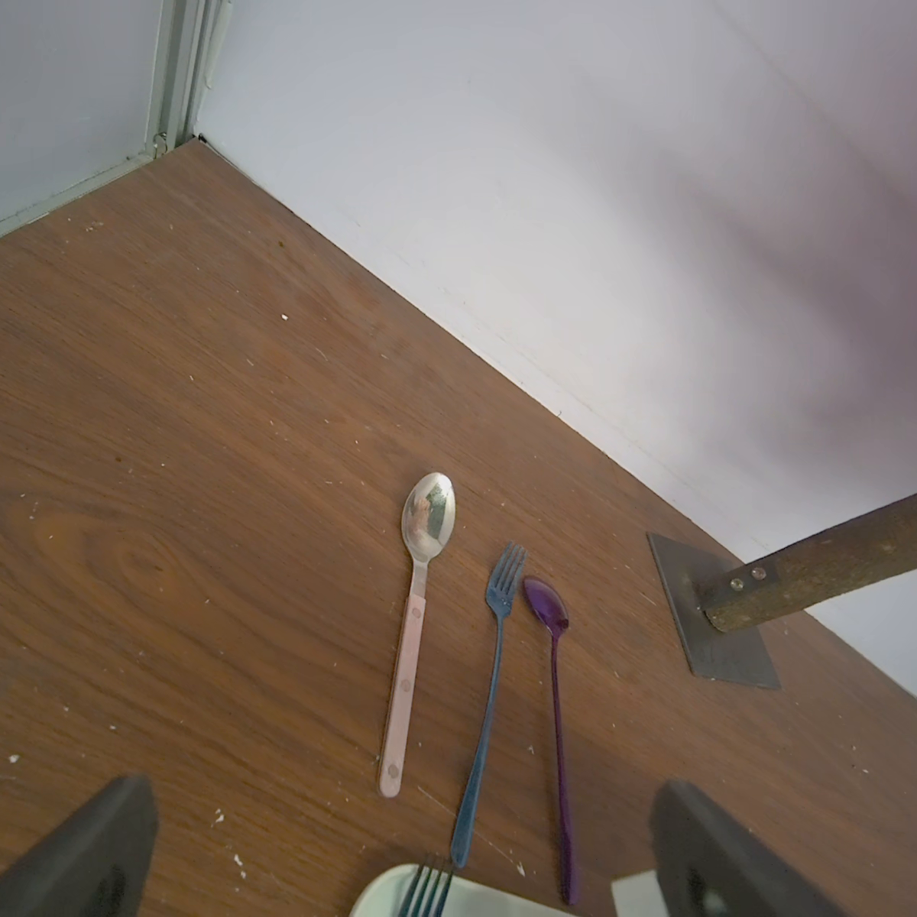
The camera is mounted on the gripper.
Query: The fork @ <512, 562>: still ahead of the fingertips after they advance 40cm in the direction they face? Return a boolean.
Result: False
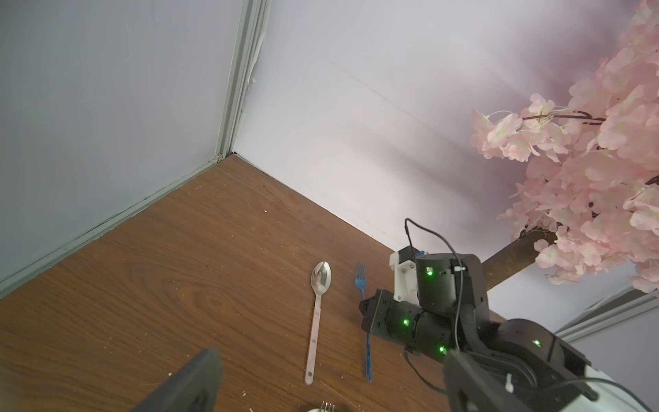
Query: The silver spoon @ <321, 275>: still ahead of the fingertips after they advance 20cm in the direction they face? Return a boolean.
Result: True
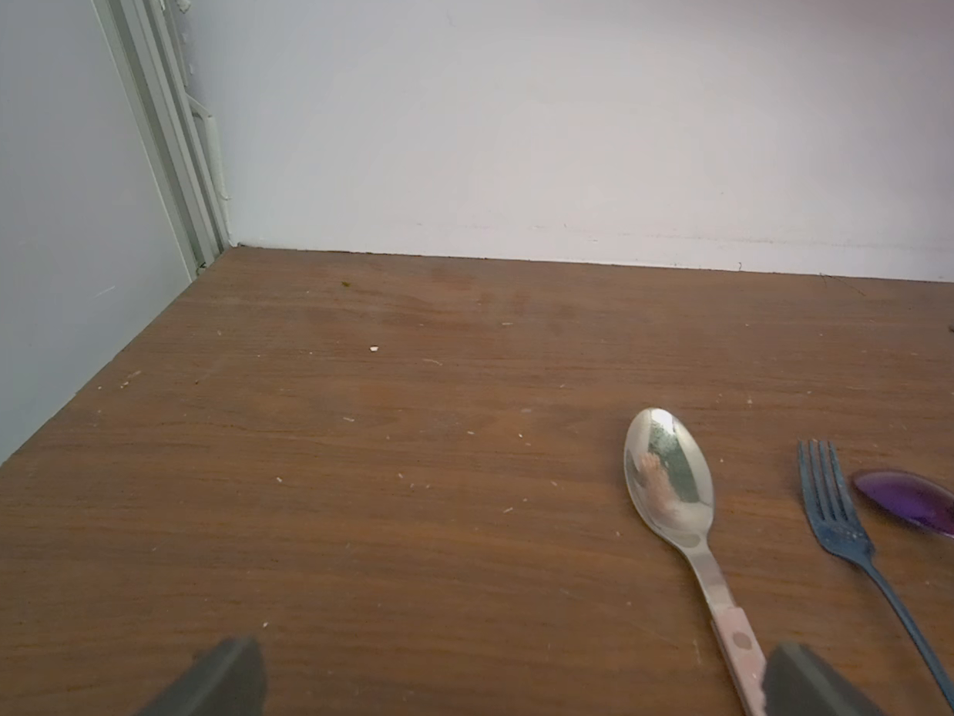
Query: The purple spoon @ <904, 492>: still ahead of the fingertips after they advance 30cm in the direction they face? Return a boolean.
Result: False
